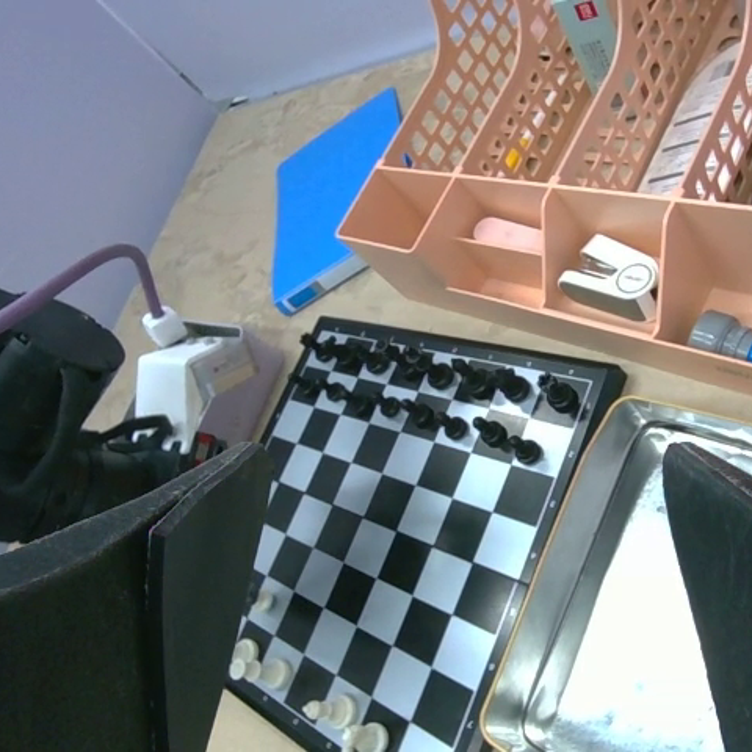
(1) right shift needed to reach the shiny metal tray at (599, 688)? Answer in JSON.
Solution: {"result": true}
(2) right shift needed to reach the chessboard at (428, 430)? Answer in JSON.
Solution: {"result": false}
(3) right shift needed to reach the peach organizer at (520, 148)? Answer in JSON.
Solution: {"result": true}
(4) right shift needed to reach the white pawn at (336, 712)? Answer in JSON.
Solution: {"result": false}
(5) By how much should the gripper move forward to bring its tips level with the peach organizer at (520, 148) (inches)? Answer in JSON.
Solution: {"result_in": 15.8}
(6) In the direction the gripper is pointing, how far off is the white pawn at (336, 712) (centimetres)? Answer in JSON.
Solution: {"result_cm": 2.0}
